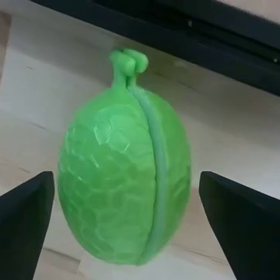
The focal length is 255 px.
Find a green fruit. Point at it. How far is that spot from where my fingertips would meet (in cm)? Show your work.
Where the fingertips would meet: at (134, 182), depth ≈ 10.9 cm
Green fruit: at (126, 186), depth ≈ 8.6 cm
Forward = object depth − fingertip depth = 8.6 − 10.9 = -2.3 cm
Right of the fingertips ≈ -0.5 cm
Down from the fingertips ≈ -0.2 cm
Distance = √(forward² + right² + down²) = √((-2.3)² + (-0.5)² + (-0.2)²) = 2.4 cm
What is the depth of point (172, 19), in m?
0.086
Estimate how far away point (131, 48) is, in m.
0.104
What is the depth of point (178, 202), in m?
0.094
